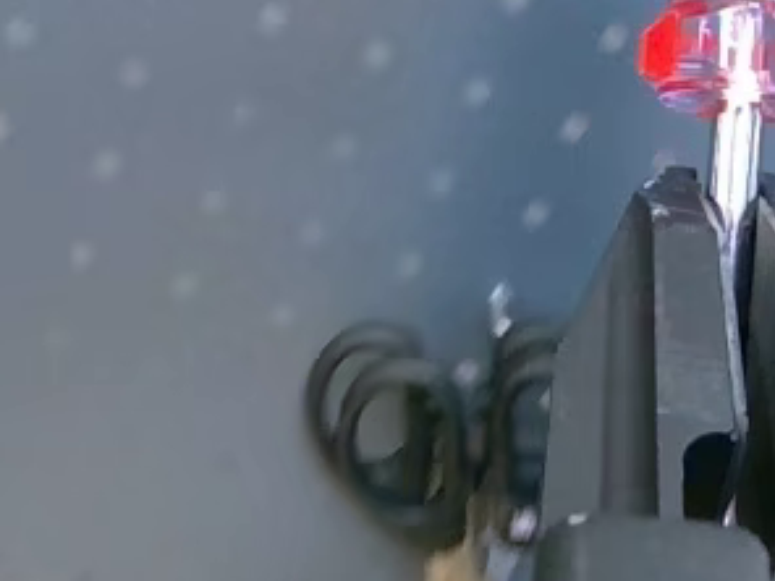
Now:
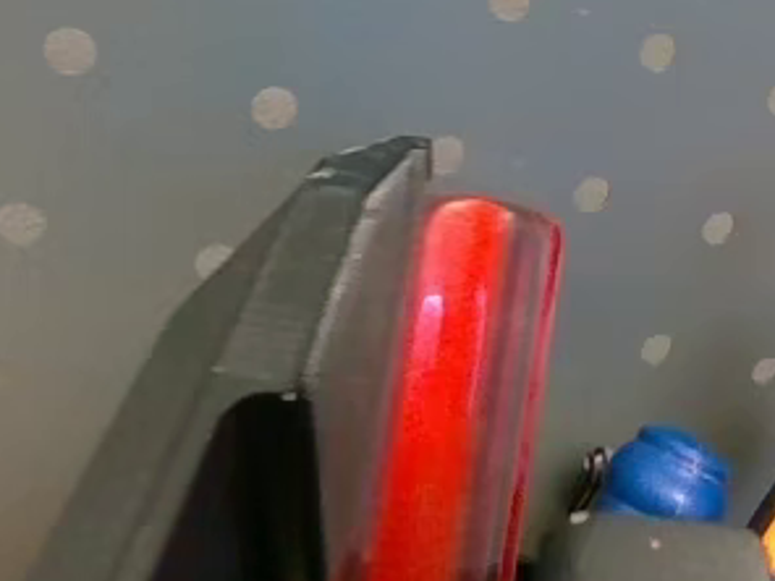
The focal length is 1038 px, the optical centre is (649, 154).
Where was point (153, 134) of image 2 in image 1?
out of view
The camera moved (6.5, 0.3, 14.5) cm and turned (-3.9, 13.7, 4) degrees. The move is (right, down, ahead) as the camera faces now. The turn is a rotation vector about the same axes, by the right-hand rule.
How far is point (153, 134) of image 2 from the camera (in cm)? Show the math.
Match in image 1: out of view, so can't triangulate
Estimated depth ≈ 13.3 cm
